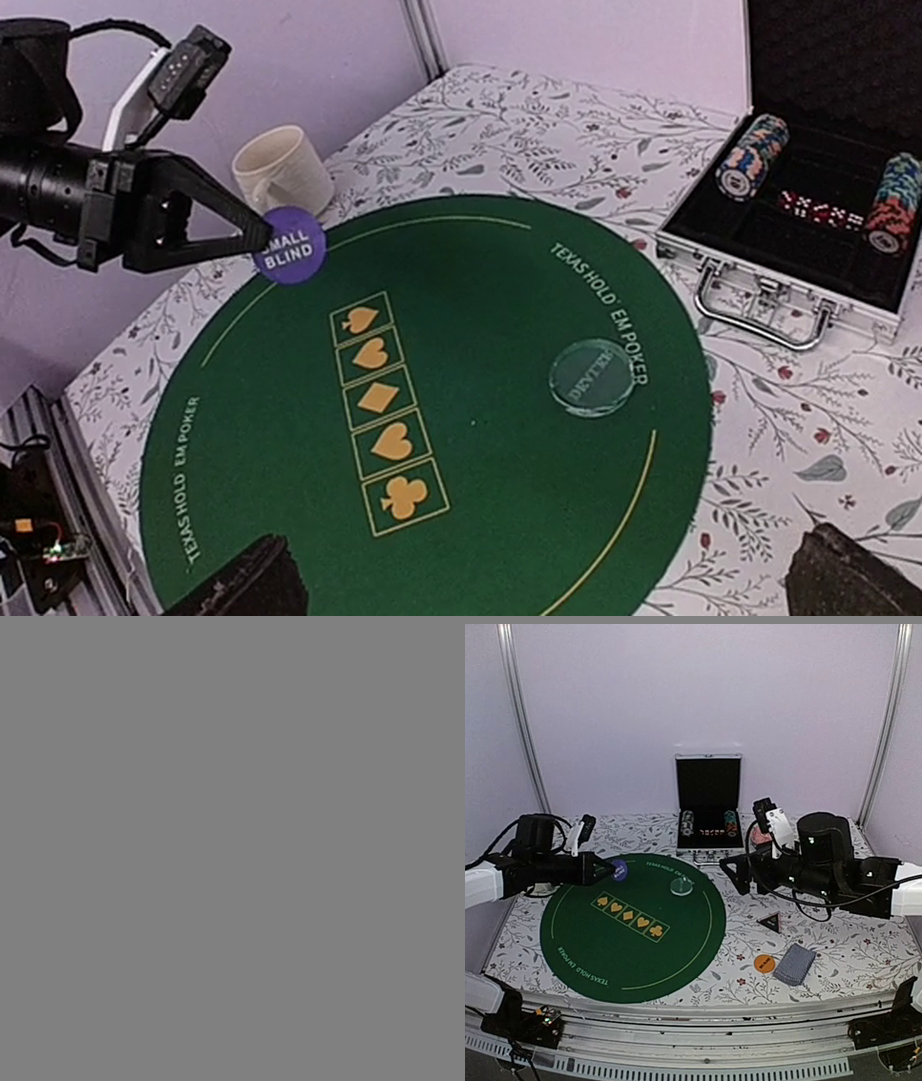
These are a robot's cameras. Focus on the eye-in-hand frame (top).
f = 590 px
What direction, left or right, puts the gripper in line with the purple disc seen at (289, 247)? left
